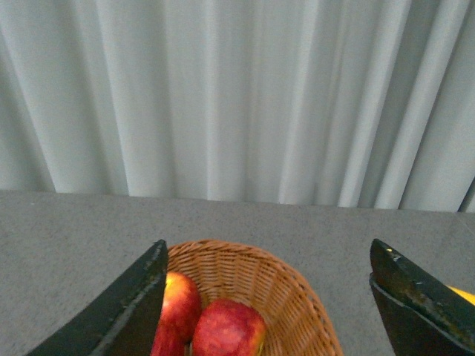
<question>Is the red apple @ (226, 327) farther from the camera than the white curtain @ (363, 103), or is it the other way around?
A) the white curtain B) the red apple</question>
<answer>A</answer>
